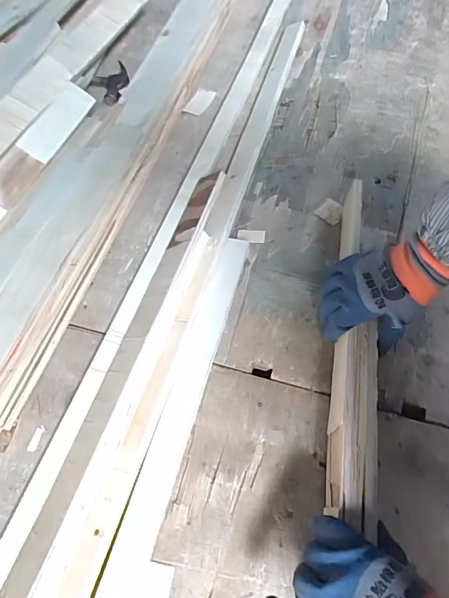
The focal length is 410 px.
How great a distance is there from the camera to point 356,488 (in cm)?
37.9

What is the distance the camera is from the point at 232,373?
50.2 cm

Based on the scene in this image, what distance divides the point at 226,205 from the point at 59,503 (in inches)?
16.75

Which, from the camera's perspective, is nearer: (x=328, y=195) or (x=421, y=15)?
(x=328, y=195)

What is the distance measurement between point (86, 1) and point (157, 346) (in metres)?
0.764

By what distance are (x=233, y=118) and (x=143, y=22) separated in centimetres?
40.2

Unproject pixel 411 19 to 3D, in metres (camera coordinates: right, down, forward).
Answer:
(0.380, -0.570, 0.835)

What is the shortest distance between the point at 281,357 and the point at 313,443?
106mm

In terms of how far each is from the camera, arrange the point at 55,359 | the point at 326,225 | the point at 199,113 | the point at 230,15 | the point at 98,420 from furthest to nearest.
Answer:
the point at 230,15
the point at 199,113
the point at 326,225
the point at 55,359
the point at 98,420

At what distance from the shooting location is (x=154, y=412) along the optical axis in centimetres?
46.2

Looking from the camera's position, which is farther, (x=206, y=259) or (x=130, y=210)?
(x=130, y=210)

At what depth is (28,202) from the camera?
0.589 m

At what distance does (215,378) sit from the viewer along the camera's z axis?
1.639 feet

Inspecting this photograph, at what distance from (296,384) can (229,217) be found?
0.839 feet

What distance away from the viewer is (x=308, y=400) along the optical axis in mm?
479

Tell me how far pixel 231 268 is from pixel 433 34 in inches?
26.17

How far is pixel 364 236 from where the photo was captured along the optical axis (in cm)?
59.3

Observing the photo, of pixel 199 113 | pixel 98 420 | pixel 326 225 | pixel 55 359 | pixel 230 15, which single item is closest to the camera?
pixel 98 420

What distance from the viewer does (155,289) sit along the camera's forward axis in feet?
1.729

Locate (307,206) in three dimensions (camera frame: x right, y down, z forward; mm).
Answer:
(126, -140, 624)

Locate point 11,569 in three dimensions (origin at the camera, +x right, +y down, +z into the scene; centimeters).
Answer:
(-20.5, 26.0, 39.4)

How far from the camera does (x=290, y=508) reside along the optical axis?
0.425m
